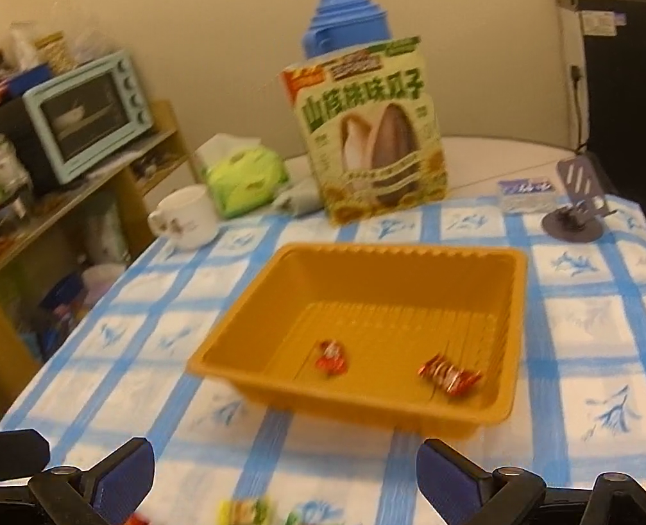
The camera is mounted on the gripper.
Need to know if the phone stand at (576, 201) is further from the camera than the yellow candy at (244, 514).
yes
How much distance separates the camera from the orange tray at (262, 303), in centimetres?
Depth: 49.5 centimetres.
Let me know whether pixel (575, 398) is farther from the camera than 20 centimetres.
yes
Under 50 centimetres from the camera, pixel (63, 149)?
no
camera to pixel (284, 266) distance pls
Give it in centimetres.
Depth: 53.7 centimetres.
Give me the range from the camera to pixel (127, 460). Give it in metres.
Estimated at 0.101 metres.
